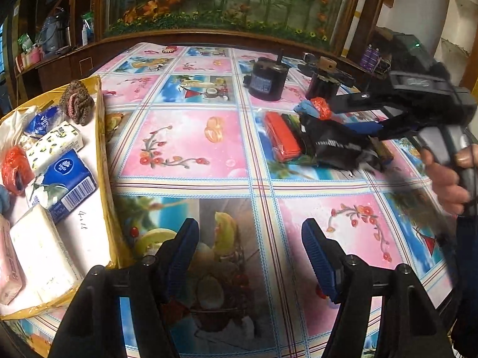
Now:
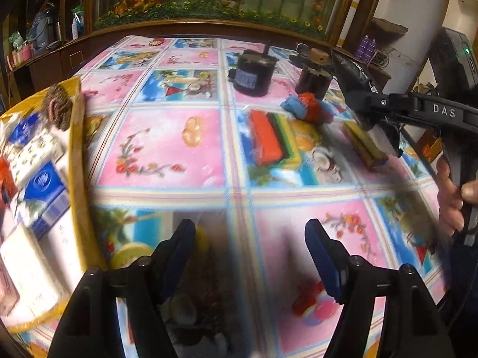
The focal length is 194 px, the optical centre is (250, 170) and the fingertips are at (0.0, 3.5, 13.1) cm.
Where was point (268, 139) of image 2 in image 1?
[286, 138]
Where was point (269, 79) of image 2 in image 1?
[282, 85]
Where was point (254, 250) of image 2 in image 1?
[278, 235]
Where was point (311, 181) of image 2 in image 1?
[325, 176]
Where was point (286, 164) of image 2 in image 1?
[304, 160]
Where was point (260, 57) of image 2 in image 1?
[274, 64]
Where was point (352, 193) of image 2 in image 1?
[363, 188]
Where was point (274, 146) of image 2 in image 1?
[292, 144]
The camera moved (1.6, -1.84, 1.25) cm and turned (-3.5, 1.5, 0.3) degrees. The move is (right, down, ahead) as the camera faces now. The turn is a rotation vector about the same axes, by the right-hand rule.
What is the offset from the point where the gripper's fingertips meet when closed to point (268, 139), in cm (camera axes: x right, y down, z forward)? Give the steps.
In image 1: (286, 138)
Lens distortion: small
Corrected for the turn = (286, 138) rotated by (3.5, -1.5, -0.3) degrees = (281, 126)
Disparity in x = 281 − 268 = 13 px
Pixels from centre = 281 − 250 = 31 px
Depth = (focal length × move right − pixels from centre × move ahead) / disparity = (194 × 1.6 − 31 × 1.25) / 13 = (310.4 − 38.75) / 13 = 271.65 / 13 = 20.9 cm
Right of the camera = (x − centre x) × depth / focal length = (268 − 250) × 20.9 / 194 = 1.9 cm
Down from the camera = (y − centre y) × depth / focal length = (139 − 170) × 20.9 / 194 = -3.3 cm
Offset = (right, down, depth) − fingertips = (1.9, -3.3, 20.9) − (0.0, 3.5, 13.1) = (1.9, -6.8, 7.8) cm
Would the fingertips close on that exact spot? no
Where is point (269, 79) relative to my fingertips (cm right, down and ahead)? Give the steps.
In image 1: (282, 85)
Lens distortion: small
Corrected for the turn = (282, 85) rotated by (3.5, -1.5, -0.3) degrees = (277, 71)
Disparity in x = 277 − 269 = 8 px, too small to triangulate
Depth ≈ 27.8 cm
Right of the camera ≈ 2.9 cm
Down from the camera ≈ -14.2 cm
Offset = (right, down, depth) − fingertips = (2.9, -14.2, 27.8) − (0.0, 3.5, 13.1) = (2.9, -17.7, 14.7) cm
Would the fingertips close on that exact spot? no
